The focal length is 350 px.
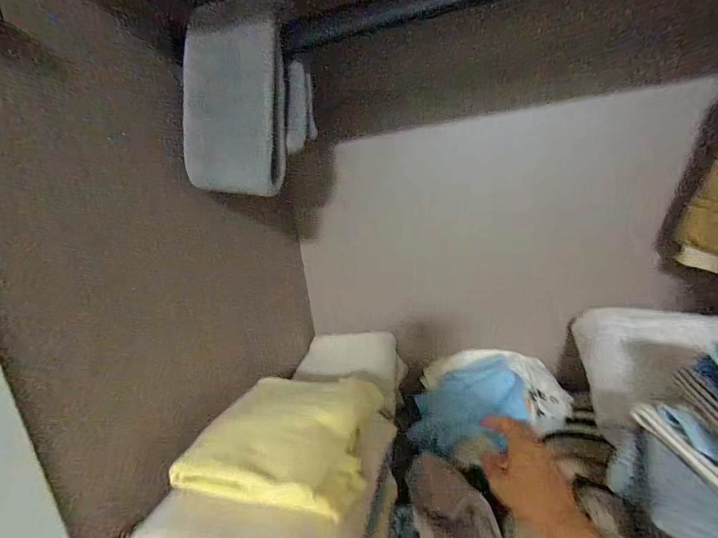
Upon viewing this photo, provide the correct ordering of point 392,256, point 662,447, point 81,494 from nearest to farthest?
point 81,494 < point 662,447 < point 392,256

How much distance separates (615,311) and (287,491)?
1.907ft

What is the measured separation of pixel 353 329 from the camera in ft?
2.955

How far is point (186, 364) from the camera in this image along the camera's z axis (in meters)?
0.485

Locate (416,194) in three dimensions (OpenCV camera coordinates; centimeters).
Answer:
(14.6, -18.8, 88.1)

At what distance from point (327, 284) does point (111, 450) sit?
54.0 centimetres

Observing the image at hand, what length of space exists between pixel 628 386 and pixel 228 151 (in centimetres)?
62.9

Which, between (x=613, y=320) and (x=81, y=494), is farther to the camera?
(x=613, y=320)

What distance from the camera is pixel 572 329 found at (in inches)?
25.46

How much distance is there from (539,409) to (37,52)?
2.569 feet

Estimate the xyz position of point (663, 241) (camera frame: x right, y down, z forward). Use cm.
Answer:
(51.7, -4.6, 59.4)

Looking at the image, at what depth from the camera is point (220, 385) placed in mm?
520

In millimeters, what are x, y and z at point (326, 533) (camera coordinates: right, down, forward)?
(-29, 239, 317)

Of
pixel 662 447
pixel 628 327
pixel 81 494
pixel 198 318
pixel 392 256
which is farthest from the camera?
pixel 392 256

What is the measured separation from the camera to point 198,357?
50.2 cm

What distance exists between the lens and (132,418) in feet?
1.314

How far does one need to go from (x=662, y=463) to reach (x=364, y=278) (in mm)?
645

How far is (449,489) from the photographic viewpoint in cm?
51.1

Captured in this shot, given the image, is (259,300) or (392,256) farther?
(392,256)

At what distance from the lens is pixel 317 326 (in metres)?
0.831

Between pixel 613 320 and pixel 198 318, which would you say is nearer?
pixel 198 318

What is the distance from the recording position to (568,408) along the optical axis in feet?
1.908

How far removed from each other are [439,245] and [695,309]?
495mm
